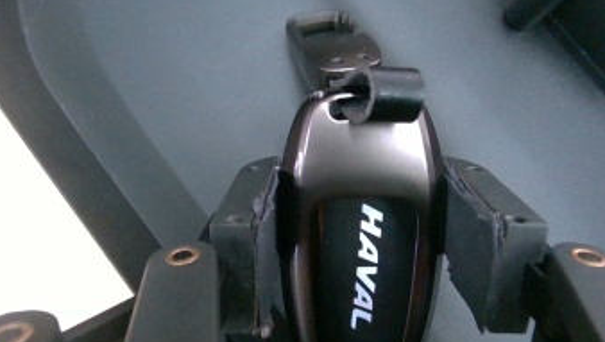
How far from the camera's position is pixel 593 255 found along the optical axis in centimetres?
6.2

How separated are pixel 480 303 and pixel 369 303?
23 millimetres

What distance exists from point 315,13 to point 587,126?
0.324 feet

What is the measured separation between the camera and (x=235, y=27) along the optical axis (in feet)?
0.436

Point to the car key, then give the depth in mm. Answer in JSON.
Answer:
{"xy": [360, 247], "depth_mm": 82}

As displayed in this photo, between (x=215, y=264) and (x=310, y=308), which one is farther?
(x=310, y=308)

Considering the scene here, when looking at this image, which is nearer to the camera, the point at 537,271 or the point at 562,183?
the point at 537,271

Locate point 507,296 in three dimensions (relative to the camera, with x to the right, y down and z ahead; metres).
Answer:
(0.037, 0.023, 0.068)

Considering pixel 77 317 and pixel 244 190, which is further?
pixel 77 317

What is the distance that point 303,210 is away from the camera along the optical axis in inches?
3.22

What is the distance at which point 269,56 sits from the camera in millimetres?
131

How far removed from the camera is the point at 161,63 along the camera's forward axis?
0.133 metres

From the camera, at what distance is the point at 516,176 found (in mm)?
123

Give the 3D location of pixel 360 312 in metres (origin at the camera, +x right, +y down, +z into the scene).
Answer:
(0.013, 0.031, 0.085)

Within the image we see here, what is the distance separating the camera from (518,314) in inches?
2.70

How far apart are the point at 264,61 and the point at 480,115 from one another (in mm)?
75

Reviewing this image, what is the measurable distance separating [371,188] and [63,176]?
4.12 inches

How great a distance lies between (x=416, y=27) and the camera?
0.130 meters
